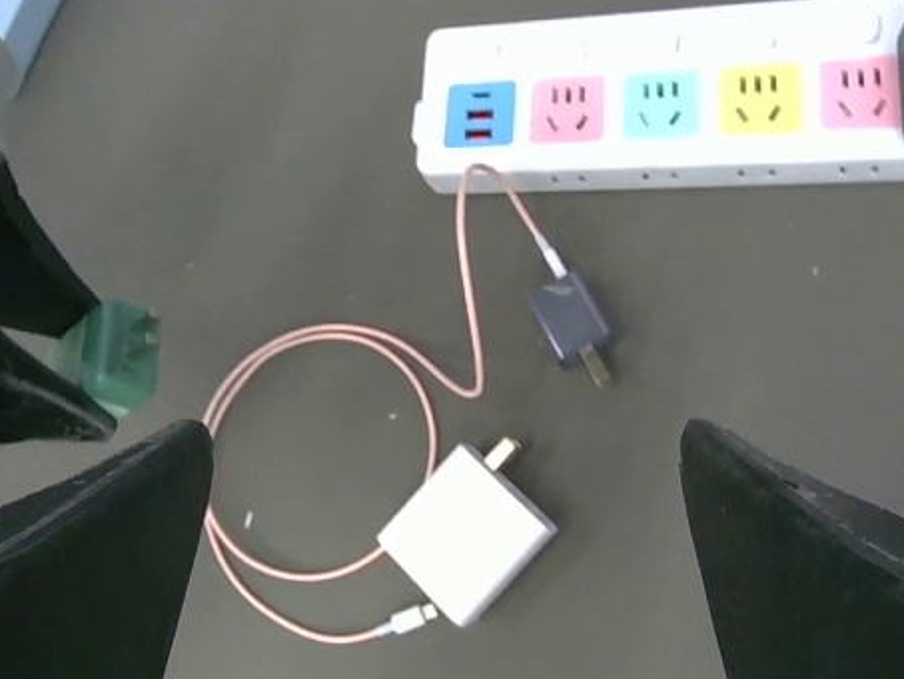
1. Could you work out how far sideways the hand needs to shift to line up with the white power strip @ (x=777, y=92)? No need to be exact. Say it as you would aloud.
one hundred forty-one millimetres to the right
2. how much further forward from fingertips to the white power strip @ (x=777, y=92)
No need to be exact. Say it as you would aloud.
two hundred sixteen millimetres
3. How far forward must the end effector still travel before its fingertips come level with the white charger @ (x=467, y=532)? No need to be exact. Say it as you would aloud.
sixty-six millimetres
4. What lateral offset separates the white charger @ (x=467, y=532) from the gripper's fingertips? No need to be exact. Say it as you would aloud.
five millimetres to the right
